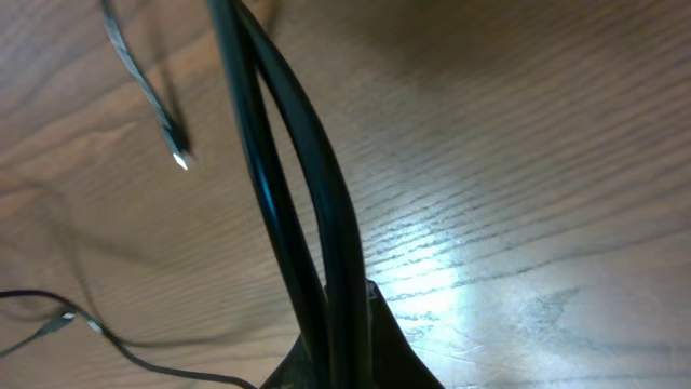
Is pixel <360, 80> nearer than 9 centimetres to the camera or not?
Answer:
nope
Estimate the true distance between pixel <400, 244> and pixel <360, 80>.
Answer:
about 9 centimetres
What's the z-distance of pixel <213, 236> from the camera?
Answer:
about 22 centimetres
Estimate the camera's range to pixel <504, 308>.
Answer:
about 19 centimetres
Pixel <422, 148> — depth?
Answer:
about 17 centimetres
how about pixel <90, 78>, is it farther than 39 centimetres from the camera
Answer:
nope
